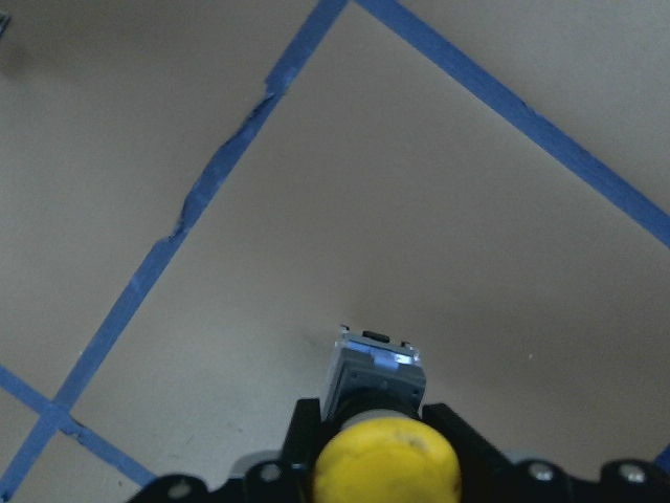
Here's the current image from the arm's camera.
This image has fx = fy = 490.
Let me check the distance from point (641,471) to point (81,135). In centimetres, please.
It's about 23.0 centimetres.

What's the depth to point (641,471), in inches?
It's roughly 4.1 inches from the lens.

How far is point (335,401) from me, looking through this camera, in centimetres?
Somewhere near 15.6 centimetres.

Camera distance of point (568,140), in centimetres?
19.8 centimetres from the camera.

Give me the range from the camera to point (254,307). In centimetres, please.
Its depth is about 22.1 centimetres.

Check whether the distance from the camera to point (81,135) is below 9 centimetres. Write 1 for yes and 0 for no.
0

